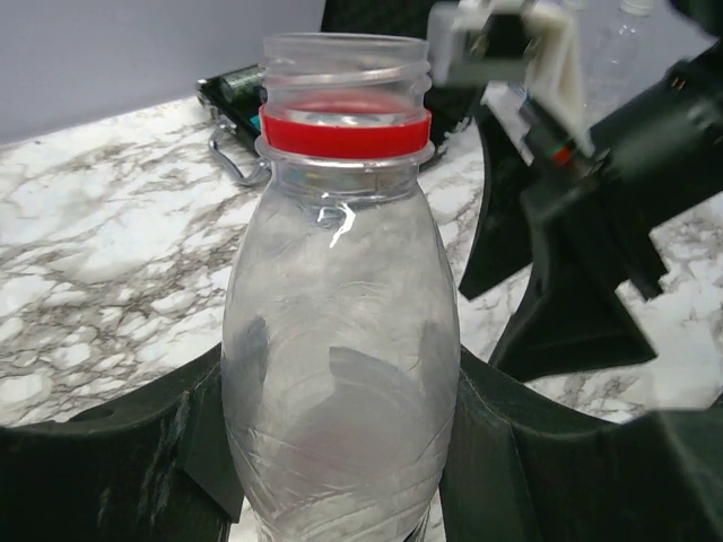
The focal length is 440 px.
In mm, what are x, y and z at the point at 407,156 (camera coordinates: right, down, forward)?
(7, -20, 72)

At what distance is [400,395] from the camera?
0.08 metres

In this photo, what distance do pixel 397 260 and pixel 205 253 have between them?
0.42 metres

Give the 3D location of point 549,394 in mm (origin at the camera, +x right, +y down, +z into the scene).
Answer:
(165, 105, 392)

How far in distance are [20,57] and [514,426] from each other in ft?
2.20

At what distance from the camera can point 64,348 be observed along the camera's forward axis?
1.262ft

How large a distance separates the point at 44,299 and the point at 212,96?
1.076ft

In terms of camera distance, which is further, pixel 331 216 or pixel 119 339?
pixel 119 339

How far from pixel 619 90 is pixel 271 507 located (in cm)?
61.0

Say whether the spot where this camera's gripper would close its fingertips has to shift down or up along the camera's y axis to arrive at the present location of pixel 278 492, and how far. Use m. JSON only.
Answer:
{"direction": "down", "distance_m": 0.026}

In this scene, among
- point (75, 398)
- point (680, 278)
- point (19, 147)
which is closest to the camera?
point (75, 398)

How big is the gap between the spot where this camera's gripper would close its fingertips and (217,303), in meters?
0.31

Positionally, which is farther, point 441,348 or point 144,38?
point 144,38

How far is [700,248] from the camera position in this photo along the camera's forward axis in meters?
0.52

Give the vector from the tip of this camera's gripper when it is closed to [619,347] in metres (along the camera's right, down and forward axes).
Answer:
(0.120, 0.013, 0.046)

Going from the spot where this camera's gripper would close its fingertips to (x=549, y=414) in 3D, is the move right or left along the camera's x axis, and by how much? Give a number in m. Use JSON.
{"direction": "right", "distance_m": 0.037}

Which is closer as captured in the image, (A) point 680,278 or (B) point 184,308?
(B) point 184,308

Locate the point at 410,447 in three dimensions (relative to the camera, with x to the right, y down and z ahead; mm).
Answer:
(9, 34, 87)

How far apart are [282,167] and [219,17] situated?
0.66 meters

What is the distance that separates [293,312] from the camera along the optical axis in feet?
0.26

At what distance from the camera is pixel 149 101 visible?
0.63 meters

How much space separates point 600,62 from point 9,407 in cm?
68.0

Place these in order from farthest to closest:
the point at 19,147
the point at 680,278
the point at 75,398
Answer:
the point at 19,147 → the point at 680,278 → the point at 75,398

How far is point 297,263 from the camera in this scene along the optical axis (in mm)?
78

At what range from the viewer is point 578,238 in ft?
0.53

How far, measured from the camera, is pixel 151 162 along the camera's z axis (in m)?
0.55

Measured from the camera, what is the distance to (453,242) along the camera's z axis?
500 mm
